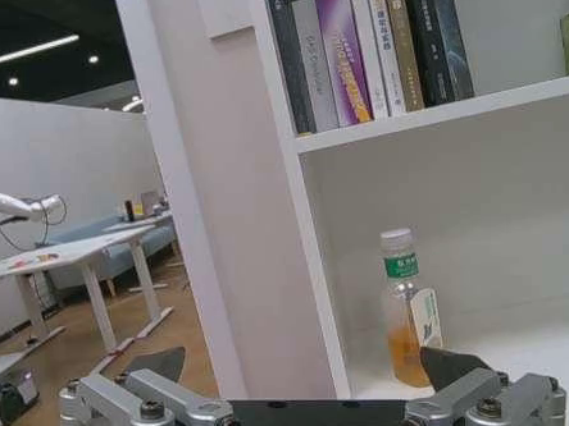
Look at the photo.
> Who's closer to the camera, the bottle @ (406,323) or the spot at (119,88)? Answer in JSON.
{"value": "bottle @ (406,323)"}
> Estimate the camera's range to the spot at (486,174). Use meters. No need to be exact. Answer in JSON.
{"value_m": 0.79}
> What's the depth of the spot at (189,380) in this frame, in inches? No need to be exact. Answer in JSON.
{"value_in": 96}
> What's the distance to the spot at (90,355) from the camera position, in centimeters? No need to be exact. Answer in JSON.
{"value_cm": 318}
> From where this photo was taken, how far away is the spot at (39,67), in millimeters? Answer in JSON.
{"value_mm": 6030}
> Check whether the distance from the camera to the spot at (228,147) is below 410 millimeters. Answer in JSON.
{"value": false}
